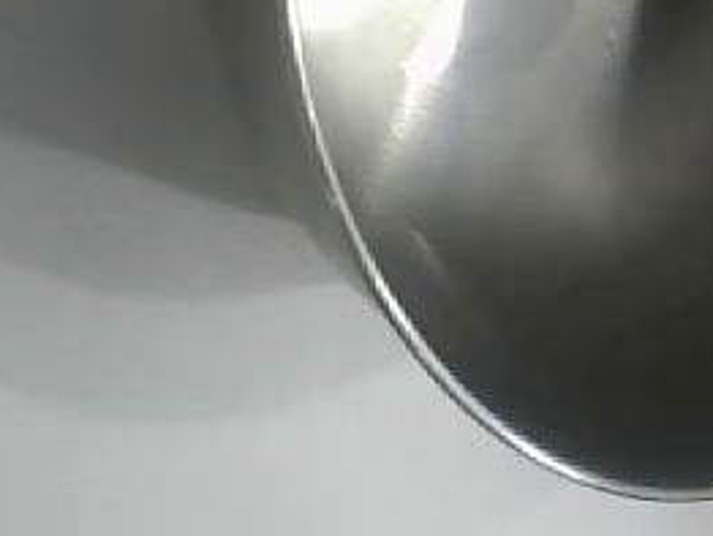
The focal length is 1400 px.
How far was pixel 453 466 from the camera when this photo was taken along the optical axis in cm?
35.5

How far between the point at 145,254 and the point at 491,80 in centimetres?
8.5

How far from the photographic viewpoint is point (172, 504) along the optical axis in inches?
12.45

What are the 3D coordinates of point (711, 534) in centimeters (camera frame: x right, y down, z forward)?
(10.0, 7.4, 40.7)

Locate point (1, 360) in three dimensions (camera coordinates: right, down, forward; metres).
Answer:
(-0.070, 0.018, 0.287)

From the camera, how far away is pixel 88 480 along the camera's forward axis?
0.30 metres

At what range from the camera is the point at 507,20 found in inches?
12.17

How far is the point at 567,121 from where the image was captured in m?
0.32

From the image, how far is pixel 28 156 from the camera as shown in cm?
28.2

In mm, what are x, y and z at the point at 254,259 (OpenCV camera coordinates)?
(-22, -2, 312)

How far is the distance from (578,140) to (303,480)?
0.10m

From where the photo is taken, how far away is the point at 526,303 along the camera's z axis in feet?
0.96

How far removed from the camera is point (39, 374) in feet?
0.96

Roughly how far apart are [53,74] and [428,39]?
80 millimetres

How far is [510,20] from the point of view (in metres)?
0.31

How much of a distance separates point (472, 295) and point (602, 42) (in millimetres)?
69
